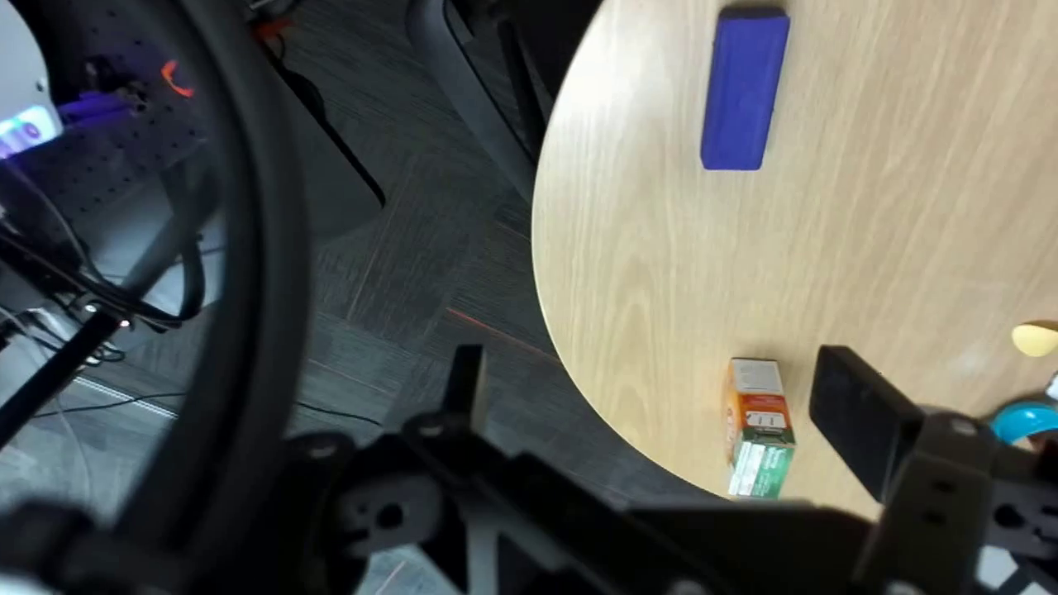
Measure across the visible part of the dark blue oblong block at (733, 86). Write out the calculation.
True size: about 5.5 cm
Endpoints: (708, 83), (775, 93)
Apparent size = sqrt((775 - 708)^2 + (93 - 83)^2) = 68 px
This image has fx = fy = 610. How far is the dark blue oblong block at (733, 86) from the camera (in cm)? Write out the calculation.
Depth = focal length * true size / apparent size = 610 * 5.5 / 68 = 49.3 cm
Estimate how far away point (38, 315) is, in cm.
73.6
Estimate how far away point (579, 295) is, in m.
0.657
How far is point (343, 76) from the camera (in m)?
1.309
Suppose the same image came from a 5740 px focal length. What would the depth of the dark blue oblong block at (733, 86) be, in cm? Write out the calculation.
Depth = focal length * true size / apparent size = 5740 * 5.5 / 68 = 464.3 cm
